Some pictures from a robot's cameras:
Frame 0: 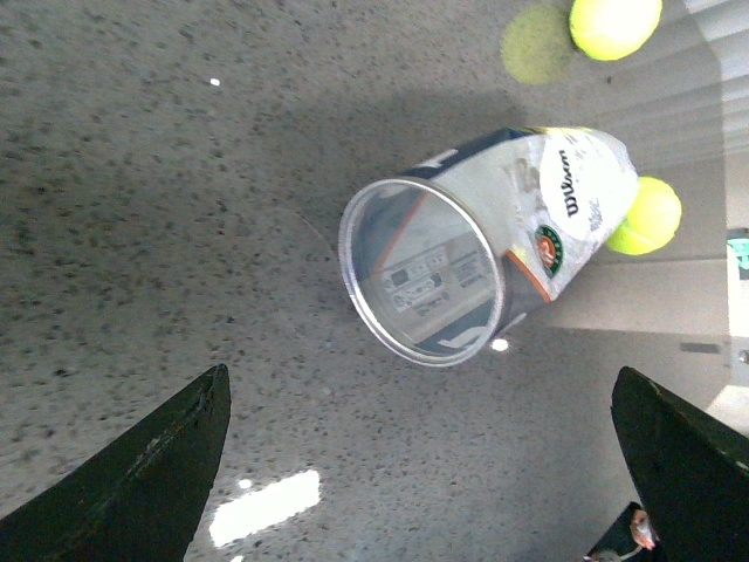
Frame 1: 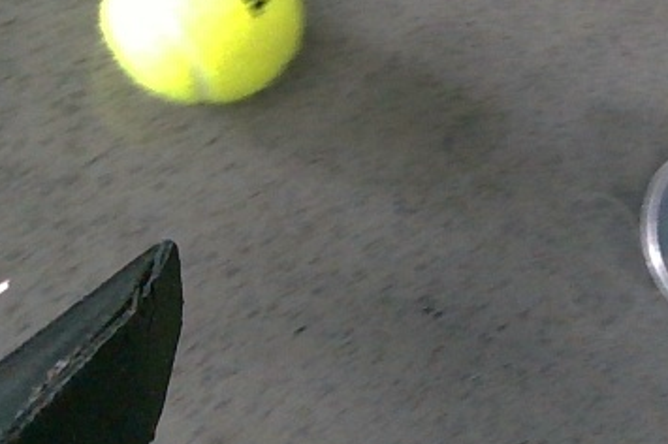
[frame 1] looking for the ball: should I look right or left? Left
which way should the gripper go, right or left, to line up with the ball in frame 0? Right
